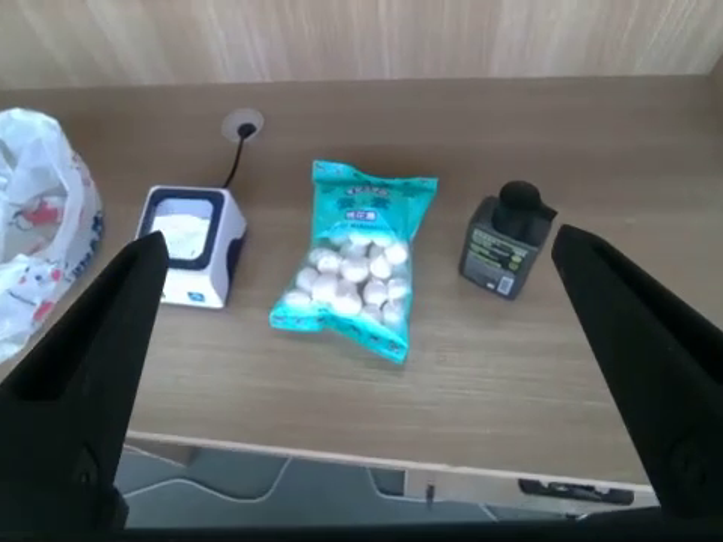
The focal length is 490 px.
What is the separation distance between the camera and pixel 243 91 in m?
0.674

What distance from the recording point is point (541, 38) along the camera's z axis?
1.994 feet

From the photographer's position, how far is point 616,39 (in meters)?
0.608

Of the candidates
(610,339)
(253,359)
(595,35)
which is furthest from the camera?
(595,35)

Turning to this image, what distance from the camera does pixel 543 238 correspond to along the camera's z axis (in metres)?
0.416

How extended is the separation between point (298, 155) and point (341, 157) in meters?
0.053

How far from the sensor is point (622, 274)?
0.335ft

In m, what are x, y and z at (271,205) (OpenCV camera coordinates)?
(-0.106, -0.078, 0.578)

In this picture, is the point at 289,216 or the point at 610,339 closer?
the point at 610,339

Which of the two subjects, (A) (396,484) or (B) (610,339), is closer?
(B) (610,339)

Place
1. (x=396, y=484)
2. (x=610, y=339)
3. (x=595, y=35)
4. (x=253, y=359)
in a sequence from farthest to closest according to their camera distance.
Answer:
(x=396, y=484)
(x=595, y=35)
(x=253, y=359)
(x=610, y=339)

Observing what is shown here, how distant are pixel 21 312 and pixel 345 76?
0.487 metres

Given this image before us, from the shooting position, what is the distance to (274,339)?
0.497 metres

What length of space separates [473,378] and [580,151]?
1.014ft

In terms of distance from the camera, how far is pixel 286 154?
61.6 cm

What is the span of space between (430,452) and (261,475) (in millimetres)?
801

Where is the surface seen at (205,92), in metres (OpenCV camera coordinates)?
(-0.220, -0.253, 0.679)

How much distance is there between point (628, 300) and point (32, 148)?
0.679 meters

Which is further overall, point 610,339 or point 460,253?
point 460,253

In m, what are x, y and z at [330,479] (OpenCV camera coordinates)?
(-0.070, 0.470, 1.107)

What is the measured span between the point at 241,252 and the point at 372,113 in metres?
0.254

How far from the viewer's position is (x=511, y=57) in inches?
24.97

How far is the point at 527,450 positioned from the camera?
1.439ft
